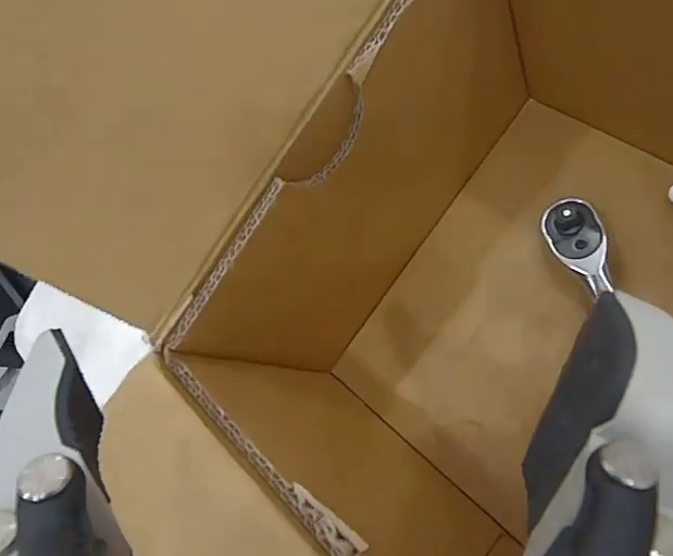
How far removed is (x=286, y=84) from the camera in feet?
0.681

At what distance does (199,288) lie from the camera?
225 millimetres

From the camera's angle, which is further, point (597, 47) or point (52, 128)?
point (597, 47)

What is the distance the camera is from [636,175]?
0.949 feet

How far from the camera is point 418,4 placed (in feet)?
0.708

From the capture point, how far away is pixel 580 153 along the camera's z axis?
30.6 cm

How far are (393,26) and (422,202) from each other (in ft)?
0.384

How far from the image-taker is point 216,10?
191 mm

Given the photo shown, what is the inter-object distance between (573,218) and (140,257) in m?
0.224

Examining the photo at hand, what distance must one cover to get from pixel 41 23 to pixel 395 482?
0.243 m

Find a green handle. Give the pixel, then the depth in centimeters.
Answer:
(574, 239), 28.4 centimeters

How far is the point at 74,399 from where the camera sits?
9.7 cm

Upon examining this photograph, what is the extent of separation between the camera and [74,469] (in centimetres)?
8.2

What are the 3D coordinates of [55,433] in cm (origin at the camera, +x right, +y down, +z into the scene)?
(-4.8, 2.7, 9.0)

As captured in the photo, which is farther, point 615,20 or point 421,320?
point 421,320

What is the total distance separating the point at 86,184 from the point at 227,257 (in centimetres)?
6.1

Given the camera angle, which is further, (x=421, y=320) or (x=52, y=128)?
(x=421, y=320)

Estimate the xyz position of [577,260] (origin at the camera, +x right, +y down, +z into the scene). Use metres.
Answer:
(0.129, -0.007, 0.280)
